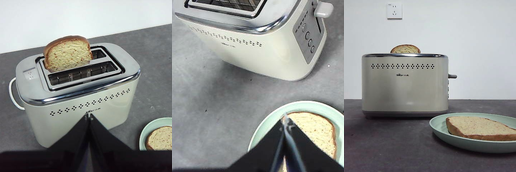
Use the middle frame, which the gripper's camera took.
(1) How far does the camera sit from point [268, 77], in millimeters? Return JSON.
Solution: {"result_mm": 509}
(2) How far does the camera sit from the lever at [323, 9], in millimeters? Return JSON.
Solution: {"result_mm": 366}
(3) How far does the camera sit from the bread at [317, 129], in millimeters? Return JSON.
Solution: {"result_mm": 392}
